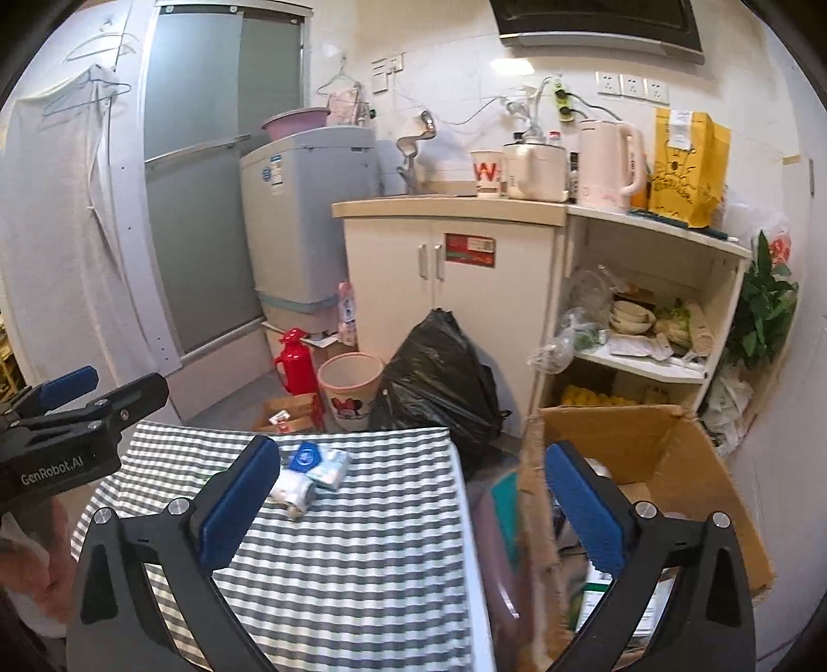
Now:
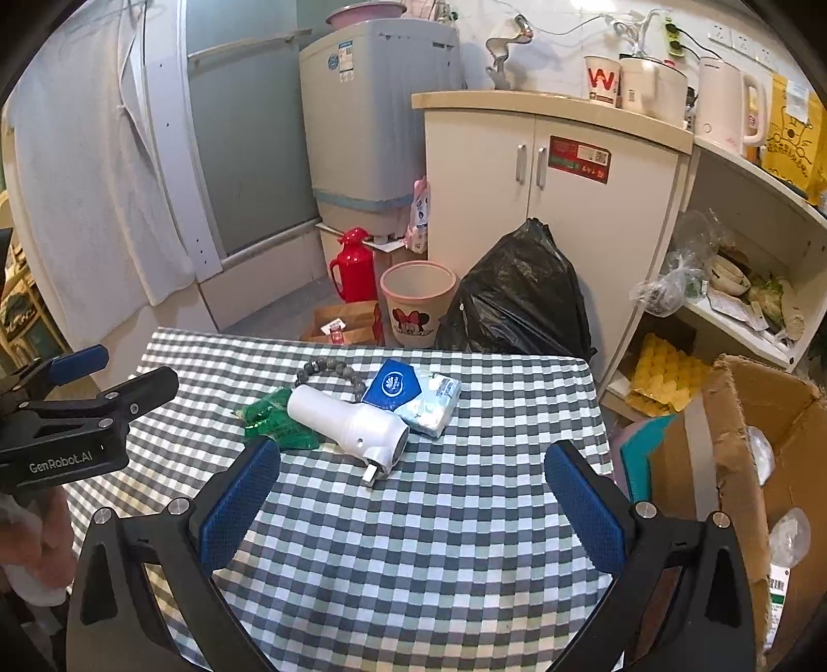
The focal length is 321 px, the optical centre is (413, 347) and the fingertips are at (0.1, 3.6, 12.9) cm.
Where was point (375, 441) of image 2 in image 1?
[292, 490]
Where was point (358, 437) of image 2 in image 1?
[281, 488]
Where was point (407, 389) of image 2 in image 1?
[314, 460]
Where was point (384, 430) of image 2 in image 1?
[297, 484]
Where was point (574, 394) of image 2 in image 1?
[433, 453]
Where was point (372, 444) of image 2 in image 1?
[290, 492]
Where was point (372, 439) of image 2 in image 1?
[290, 489]
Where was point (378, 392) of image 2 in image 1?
[296, 462]
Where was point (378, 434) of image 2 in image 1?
[293, 486]
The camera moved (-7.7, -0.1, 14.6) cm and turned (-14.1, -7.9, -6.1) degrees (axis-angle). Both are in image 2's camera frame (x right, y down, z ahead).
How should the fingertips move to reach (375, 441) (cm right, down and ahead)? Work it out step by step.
In image 1: (292, 490)
Lens distortion: too large to triangulate
Depth by eye: about 22.2 cm
Right of the camera: about -2.7 cm
Down from the camera: about 6.8 cm
From the fingertips = (right, down, depth) - fingertips = (-2.7, 6.8, 22.2) - (0.1, 3.6, 12.9) = (-2.8, 3.2, 9.3) cm
Between the fingers? no
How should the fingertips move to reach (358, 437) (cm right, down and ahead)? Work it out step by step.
In image 1: (281, 488)
Lens distortion: too large to triangulate
Depth by eye: about 22.4 cm
Right of the camera: about -4.0 cm
Down from the camera: about 6.5 cm
From the fingertips = (right, down, depth) - fingertips = (-4.0, 6.5, 22.4) - (0.1, 3.6, 12.9) = (-4.1, 2.9, 9.5) cm
Between the fingers? no
